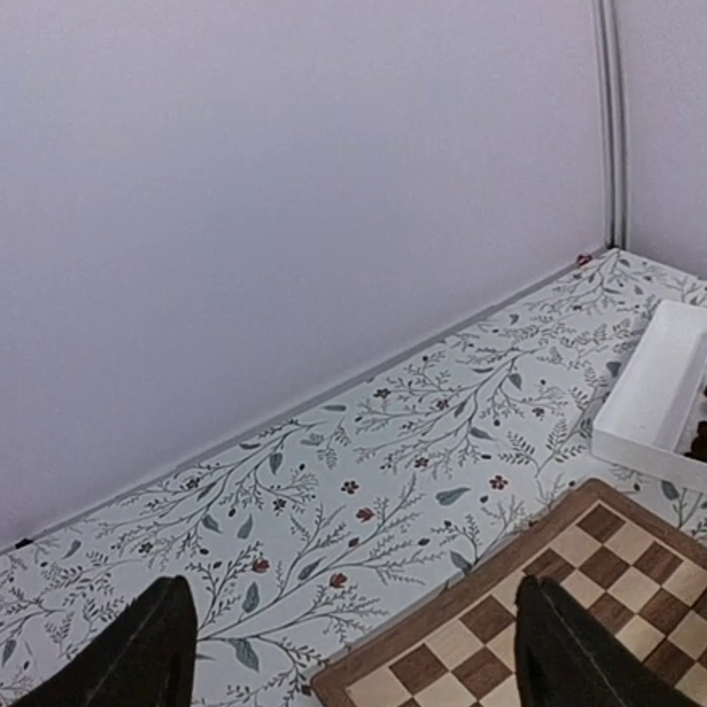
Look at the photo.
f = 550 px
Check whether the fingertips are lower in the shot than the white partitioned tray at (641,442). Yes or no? yes
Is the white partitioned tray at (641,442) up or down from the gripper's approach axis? down
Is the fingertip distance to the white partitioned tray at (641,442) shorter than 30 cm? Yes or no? no
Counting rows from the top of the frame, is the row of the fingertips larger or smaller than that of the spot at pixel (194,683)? smaller
